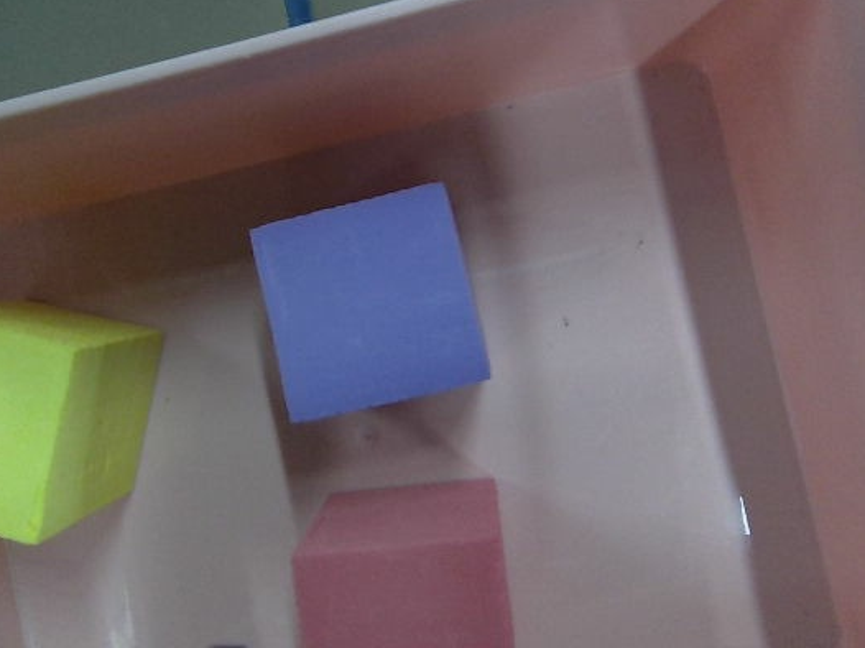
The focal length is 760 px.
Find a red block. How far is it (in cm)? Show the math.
Position in the image: (402, 566)
Endpoints: (295, 581), (503, 562)
Span in the image = √((503 - 295)² + (581 - 562)²) = 209 px
Actual span ≈ 6.2 cm
Depth = focal length × actual span / span in the image = 760 × 6.2 / 209 = 22.5 cm
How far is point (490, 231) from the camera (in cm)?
28.3
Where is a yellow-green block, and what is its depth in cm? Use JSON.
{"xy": [15, 418], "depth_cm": 23.5}
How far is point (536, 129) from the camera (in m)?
0.282
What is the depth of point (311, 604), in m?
0.226
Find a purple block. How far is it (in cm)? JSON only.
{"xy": [369, 298], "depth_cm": 22.6}
